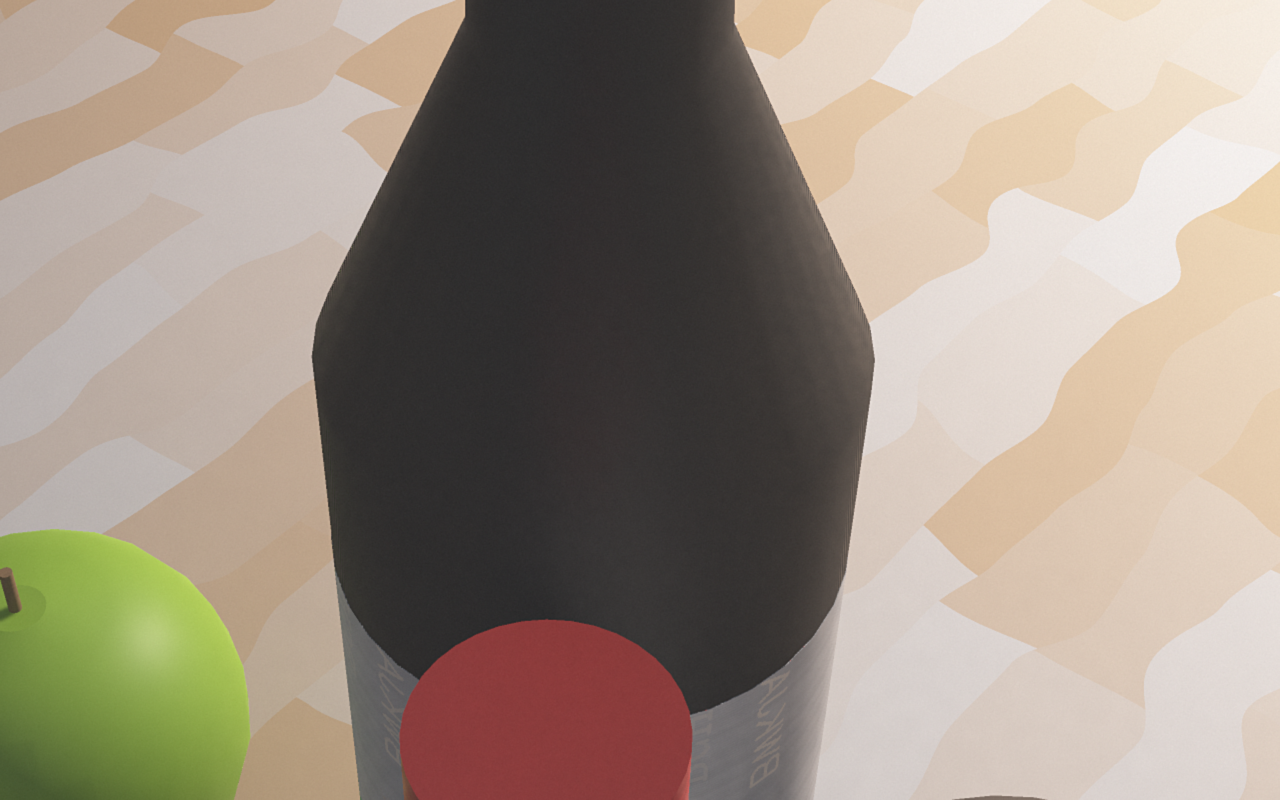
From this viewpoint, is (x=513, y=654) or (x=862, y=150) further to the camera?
(x=862, y=150)

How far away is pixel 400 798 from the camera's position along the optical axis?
1.042 ft

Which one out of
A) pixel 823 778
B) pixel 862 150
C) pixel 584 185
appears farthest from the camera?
pixel 862 150

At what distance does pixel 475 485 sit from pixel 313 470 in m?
0.272

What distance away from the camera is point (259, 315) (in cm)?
56.5

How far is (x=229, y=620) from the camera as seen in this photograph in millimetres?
490

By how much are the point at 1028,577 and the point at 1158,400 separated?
0.244ft

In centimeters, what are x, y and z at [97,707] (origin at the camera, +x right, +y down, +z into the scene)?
(-10.0, 5.6, 39.0)

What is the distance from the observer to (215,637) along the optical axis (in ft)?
1.371

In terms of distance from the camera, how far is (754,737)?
301 mm

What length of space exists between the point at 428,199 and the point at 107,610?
0.575ft

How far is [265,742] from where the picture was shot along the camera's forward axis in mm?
466

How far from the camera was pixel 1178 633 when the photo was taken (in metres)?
0.495

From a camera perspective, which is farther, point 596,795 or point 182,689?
point 182,689

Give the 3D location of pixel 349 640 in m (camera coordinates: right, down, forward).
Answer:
(-0.042, 0.035, 0.308)

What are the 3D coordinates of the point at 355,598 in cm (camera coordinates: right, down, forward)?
(-4.0, 2.8, 29.6)

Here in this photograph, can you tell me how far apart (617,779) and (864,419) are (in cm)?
8.3

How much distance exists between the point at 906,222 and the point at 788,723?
1.027ft

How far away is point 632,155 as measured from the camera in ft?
0.798

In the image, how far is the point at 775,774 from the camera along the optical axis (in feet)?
1.028

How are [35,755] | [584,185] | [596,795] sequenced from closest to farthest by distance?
1. [596,795]
2. [584,185]
3. [35,755]

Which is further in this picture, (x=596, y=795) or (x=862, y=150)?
(x=862, y=150)

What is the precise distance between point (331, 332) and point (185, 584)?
0.528 ft
